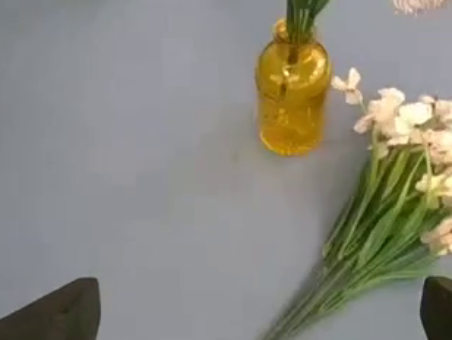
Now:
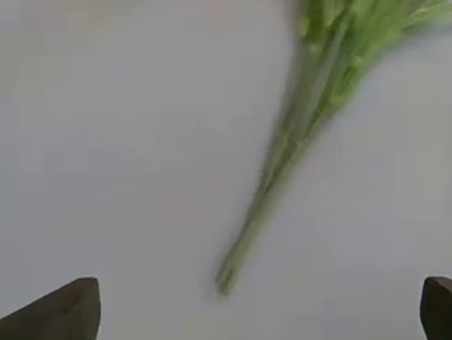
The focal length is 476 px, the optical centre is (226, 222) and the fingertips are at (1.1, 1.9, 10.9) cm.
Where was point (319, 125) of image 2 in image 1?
[307, 324]
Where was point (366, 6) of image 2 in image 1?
[368, 255]
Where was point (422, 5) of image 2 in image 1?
[408, 267]
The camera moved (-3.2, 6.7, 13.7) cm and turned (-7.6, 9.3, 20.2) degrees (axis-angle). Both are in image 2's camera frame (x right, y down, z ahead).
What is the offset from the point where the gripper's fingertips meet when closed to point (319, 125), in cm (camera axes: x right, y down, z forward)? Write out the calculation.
In image 1: (307, 324)
Lens distortion: small
Corrected for the turn = (307, 324) rotated by (7.6, -9.3, -20.2) degrees = (248, 240)
Disparity in y = 240 - 125 = 115 px
Pixels from centre = 240 - 222 = 18 px
Depth = (focal length · move down - pixels from centre · move ahead) / disparity = (476 · 6.7 - 18 · 13.7) / 115 = (3189.2 - 246.6) / 115 = 2942.6 / 115 = 25.6 cm
Right of the camera = (x - centre x) · depth / focal length = (319 - 226) · 25.6 / 476 = 5.0 cm
Down from the camera = (y - centre y) · depth / focal length = (125 - 222) · 25.6 / 476 = -5.2 cm
Offset = (right, down, depth) - fingertips = (5.0, -5.2, 25.6) - (1.1, 1.9, 10.9) = (3.9, -7.1, 14.7) cm
Between the fingers? no
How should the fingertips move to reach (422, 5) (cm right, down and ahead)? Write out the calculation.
In image 1: (408, 267)
Lens distortion: small
Corrected for the turn = (408, 267) rotated by (7.6, -9.3, -20.2) degrees = (319, 155)
Disparity in y = 155 - 5 = 150 px
Pixels from centre = 155 - 222 = -67 px
Depth = (focal length · move down - pixels from centre · move ahead) / disparity = (476 · 6.7 - (-67) · 13.7) / 150 = (3189.2 - (-917.9)) / 150 = 4107.1 / 150 = 27.4 cm
Right of the camera ≈ 11.4 cm
Down from the camera ≈ -12.6 cm
Offset = (right, down, depth) - fingertips = (11.4, -12.6, 27.4) - (1.1, 1.9, 10.9) = (10.3, -14.5, 16.5) cm
Between the fingers? no
